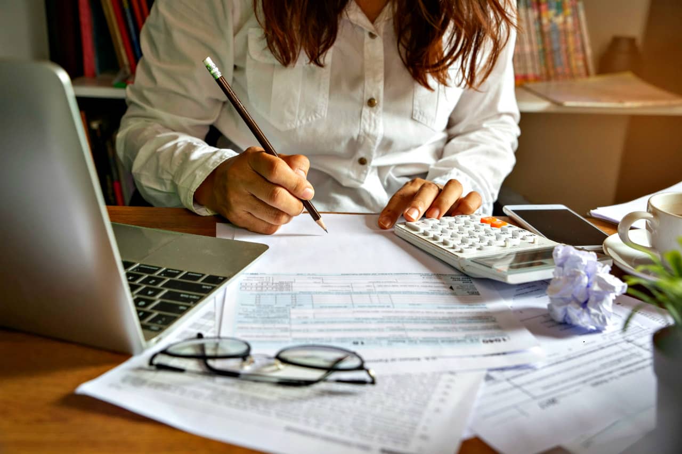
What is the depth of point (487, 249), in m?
0.70
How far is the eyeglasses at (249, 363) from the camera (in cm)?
46.7
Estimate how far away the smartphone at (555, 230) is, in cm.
83.0
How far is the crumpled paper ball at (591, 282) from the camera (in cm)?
56.0
